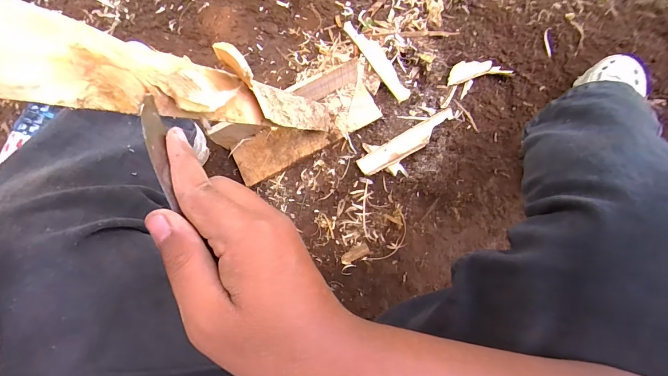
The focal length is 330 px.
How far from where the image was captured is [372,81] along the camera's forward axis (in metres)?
0.65

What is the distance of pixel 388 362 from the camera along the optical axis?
16.6 cm

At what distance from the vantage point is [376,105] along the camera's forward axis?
0.62 m

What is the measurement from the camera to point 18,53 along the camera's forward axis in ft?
0.44

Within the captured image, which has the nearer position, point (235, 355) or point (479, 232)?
point (235, 355)

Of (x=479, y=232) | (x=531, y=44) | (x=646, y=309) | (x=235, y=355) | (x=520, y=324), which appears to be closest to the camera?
(x=235, y=355)

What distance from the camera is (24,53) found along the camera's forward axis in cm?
13.5

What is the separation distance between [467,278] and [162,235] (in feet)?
0.78

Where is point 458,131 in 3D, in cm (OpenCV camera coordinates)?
(23.2, -10.5, 61.4)

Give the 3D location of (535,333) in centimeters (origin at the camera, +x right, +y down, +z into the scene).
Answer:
(13.4, 9.7, 21.9)

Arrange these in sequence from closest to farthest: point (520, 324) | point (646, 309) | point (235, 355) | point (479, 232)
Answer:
point (235, 355), point (646, 309), point (520, 324), point (479, 232)

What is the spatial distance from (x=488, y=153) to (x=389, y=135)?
18.5 cm

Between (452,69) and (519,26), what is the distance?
8.17 inches

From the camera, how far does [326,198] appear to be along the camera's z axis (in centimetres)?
61.0

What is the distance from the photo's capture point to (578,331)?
20.2 cm

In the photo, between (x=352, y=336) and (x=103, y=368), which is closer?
(x=352, y=336)

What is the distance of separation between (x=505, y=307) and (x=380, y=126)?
17.40 inches

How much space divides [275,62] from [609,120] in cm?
58.7

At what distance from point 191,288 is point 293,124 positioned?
0.31 metres

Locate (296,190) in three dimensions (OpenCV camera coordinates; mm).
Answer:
(-70, 5, 616)

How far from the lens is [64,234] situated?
0.23m

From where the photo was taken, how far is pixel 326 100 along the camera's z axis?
0.64 metres

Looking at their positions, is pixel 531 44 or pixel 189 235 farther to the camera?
pixel 531 44
